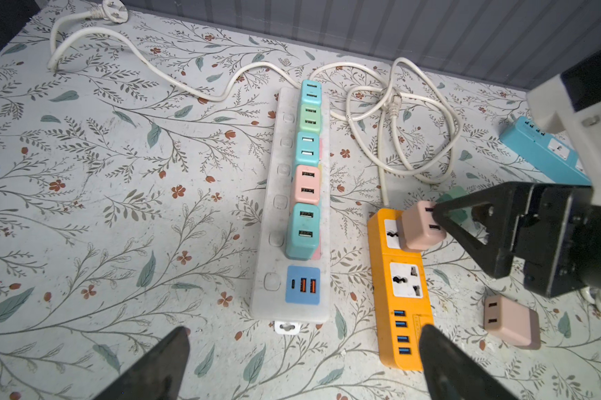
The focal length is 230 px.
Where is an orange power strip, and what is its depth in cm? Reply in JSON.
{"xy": [403, 317], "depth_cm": 23.5}
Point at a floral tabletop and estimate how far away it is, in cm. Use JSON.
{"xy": [79, 214], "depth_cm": 25.3}
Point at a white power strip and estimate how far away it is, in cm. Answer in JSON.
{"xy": [280, 229], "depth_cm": 25.3}
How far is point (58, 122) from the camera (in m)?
0.296
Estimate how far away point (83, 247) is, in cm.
24.0
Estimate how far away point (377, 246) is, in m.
0.274
